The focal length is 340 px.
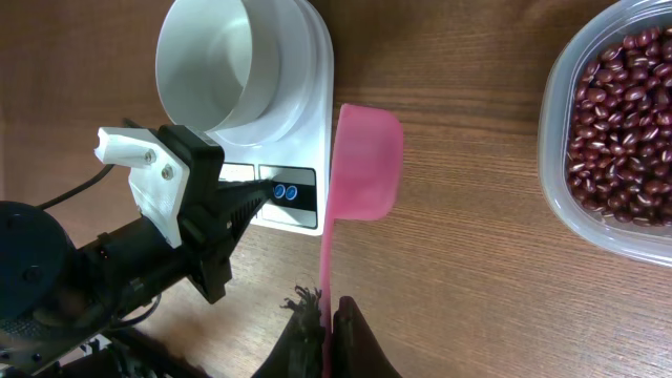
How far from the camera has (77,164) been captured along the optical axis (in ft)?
1.918

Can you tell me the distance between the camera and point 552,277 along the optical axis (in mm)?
227

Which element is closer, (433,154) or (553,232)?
(553,232)

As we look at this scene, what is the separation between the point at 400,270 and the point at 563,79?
0.181 m

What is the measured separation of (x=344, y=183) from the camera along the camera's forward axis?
0.116 m

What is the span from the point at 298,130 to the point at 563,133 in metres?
0.200

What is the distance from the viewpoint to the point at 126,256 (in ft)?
0.740

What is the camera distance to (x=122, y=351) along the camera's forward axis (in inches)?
19.17

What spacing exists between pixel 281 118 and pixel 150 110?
0.265 meters

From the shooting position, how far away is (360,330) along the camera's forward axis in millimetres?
71

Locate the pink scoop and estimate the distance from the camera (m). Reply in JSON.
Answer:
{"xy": [366, 163], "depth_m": 0.116}

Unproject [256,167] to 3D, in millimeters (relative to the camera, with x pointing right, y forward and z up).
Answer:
(-75, 335, 21)

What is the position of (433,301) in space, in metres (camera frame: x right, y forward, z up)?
(0.080, 0.271, -0.090)

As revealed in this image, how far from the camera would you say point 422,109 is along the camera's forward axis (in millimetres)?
267

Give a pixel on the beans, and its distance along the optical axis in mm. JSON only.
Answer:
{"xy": [620, 116], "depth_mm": 161}

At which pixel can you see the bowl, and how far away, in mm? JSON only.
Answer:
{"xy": [226, 63], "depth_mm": 319}

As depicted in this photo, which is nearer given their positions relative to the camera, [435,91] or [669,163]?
[669,163]

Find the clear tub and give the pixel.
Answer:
(553, 158)

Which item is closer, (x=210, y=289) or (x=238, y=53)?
(x=210, y=289)

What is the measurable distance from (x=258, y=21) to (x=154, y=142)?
4.88 inches

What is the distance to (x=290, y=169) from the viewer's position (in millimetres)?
313
